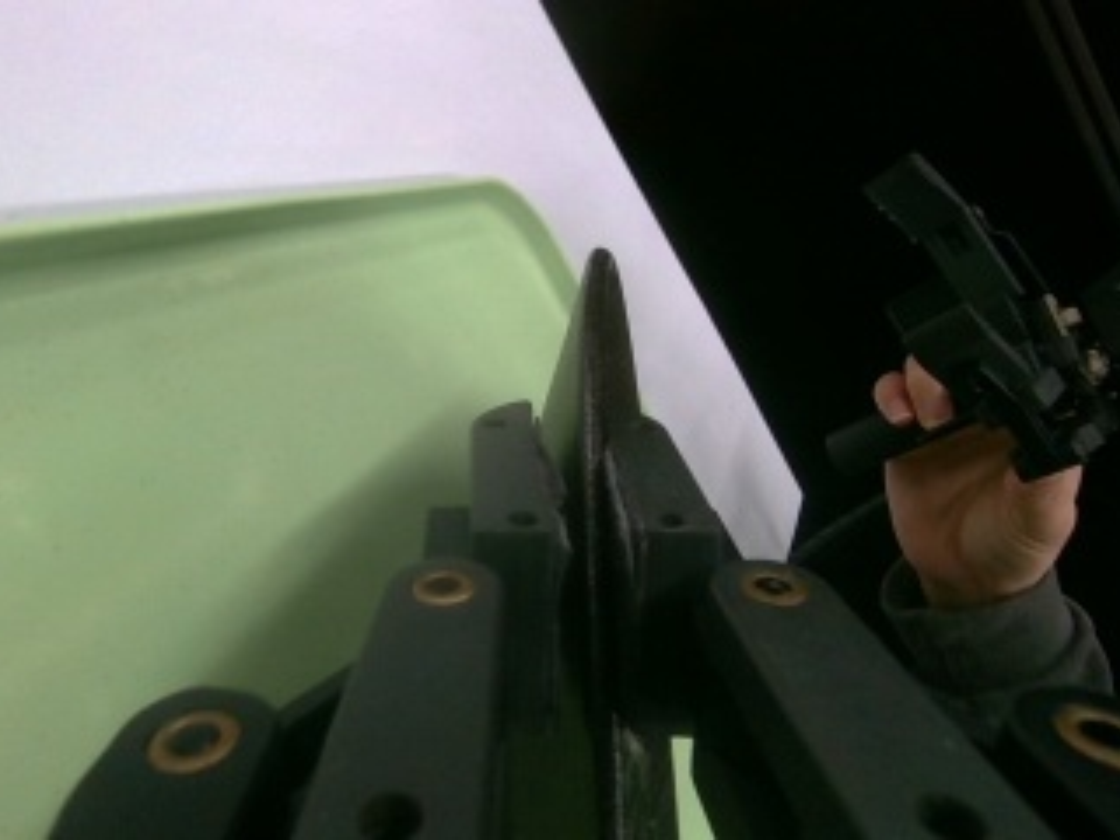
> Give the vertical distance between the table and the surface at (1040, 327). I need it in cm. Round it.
17
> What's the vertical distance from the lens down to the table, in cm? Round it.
14
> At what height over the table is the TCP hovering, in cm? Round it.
9
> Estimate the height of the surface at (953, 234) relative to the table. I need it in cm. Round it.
15
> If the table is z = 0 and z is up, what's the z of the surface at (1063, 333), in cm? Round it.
17
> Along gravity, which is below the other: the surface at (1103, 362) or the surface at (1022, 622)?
surface at (1022, 622)
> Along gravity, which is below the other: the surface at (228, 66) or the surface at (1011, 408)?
surface at (228, 66)
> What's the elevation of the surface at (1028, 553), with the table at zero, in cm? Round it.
13
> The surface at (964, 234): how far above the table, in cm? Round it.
16
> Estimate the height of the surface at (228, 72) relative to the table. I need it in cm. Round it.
0
